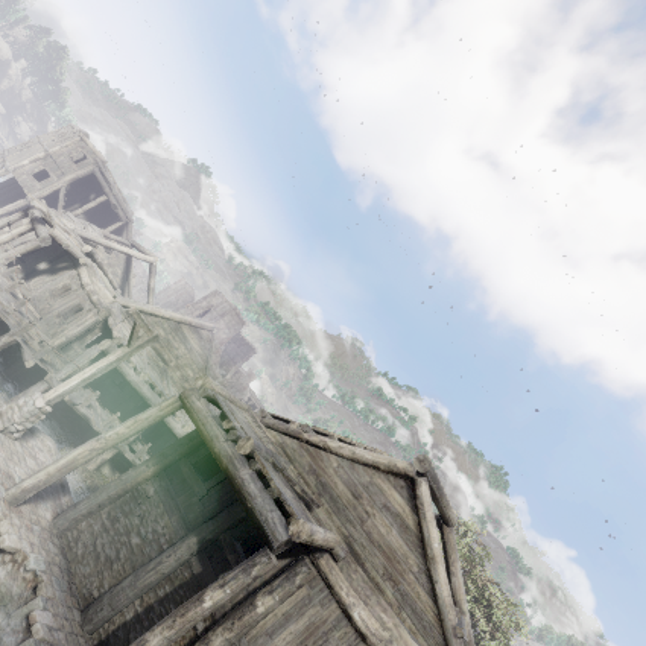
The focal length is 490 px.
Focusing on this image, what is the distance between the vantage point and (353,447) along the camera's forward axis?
42.1ft

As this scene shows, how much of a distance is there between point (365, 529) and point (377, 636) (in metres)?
2.13

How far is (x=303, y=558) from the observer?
11.4m

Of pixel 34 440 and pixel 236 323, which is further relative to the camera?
pixel 236 323

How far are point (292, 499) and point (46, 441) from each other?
29.5 feet

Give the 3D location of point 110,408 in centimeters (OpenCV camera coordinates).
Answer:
(-988, 388, 2191)

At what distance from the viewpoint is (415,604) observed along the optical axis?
35.5ft

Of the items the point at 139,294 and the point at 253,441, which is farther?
the point at 139,294

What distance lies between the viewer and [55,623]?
10053 mm

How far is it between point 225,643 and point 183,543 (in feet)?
7.73

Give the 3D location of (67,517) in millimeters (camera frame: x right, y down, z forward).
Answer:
(-6773, 5103, 12571)

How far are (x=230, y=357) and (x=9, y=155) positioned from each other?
79.8ft

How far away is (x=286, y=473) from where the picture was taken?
12410 mm

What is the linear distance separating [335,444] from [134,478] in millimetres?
5538

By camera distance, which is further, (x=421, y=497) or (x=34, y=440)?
(x=34, y=440)

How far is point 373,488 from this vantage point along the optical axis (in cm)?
1230

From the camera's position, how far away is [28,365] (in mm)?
16094

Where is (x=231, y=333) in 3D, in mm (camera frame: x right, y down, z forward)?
(-8019, 845, 41422)

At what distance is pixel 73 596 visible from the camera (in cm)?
1140

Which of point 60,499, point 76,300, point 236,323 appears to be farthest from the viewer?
point 236,323

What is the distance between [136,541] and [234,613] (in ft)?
10.8

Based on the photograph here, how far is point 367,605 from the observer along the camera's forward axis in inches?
429

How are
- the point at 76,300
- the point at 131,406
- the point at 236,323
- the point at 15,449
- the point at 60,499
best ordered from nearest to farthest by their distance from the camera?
the point at 15,449, the point at 60,499, the point at 76,300, the point at 131,406, the point at 236,323
